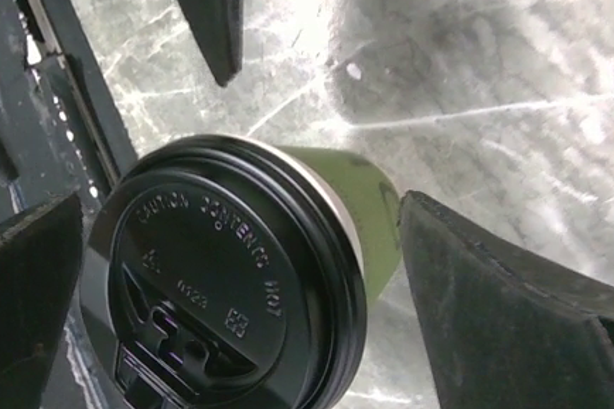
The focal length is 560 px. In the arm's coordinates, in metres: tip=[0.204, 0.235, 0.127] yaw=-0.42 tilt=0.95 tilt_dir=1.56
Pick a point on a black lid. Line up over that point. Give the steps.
Black lid: at (236, 286)
Going straight down, the gripper lands at: (241, 203)
Offset right in the image ≈ 0.002 m
Offset up in the image ≈ -0.021 m
Image right, in the arm's axes = (cos(yaw), sin(yaw)) = (cos(-0.42), sin(-0.42)) = (0.913, -0.408)
Image up, in the arm's axes = (-sin(yaw), cos(yaw)) = (0.408, 0.913)
Move = offset right × image right + offset up × image up = 0.002 × (0.913, -0.408) + (-0.021) × (0.408, 0.913) = (-0.007, -0.020) m
Target = tip + move = (0.204, 0.235) + (-0.007, -0.020) = (0.197, 0.215) m
Length of the move = √((-0.007)² + (-0.020)²) = 0.021 m
Lined up before the move (within 0.02 m)? 0.021 ≥ 0.02, so no
